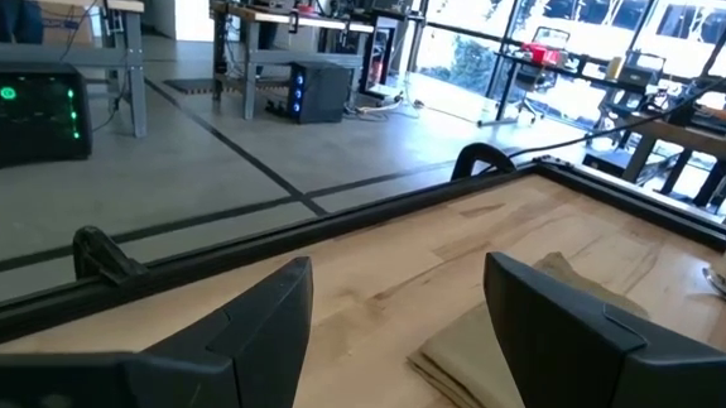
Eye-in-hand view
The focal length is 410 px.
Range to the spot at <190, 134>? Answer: The spot at <190, 134> sits about 2.90 metres away.
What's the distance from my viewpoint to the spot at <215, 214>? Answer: I'd say 2.01 metres.
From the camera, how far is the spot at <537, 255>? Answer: The camera is 0.50 metres from the spot at <537, 255>.
